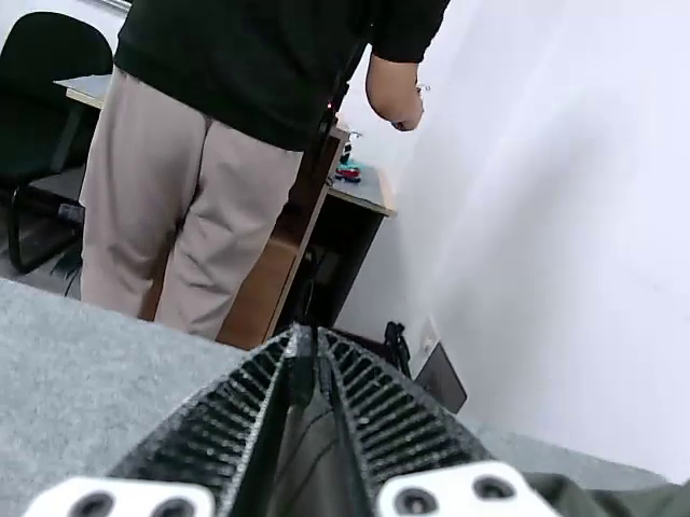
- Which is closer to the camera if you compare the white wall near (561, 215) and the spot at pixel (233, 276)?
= spot at pixel (233, 276)
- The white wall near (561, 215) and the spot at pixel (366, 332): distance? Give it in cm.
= 88.0
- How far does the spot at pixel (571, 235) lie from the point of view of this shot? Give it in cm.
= 102.5
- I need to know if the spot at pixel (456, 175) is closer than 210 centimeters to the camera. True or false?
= True
